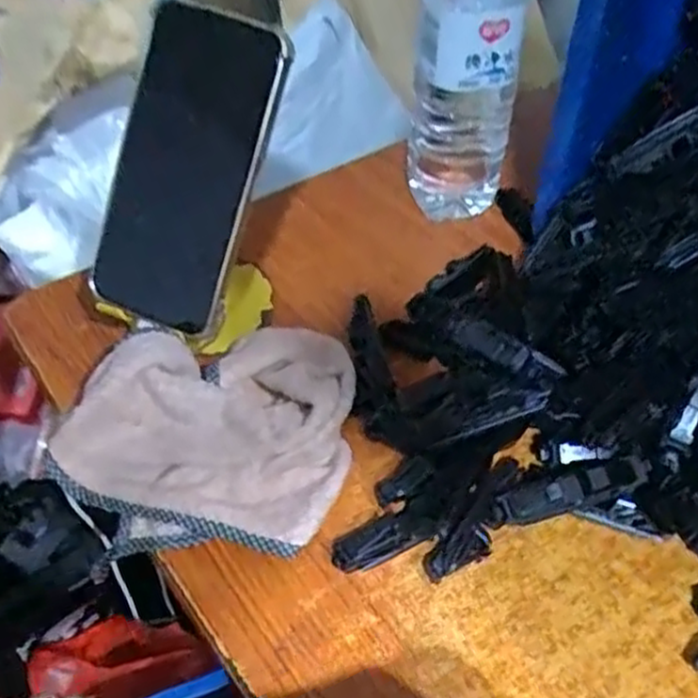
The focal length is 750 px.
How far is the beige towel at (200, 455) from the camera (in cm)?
40.0
